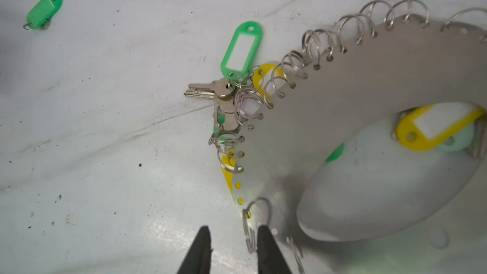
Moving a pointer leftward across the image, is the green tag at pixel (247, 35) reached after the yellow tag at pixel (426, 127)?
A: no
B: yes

B: yes

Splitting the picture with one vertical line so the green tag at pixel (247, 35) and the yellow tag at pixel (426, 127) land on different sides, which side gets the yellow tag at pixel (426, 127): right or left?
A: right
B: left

A: right

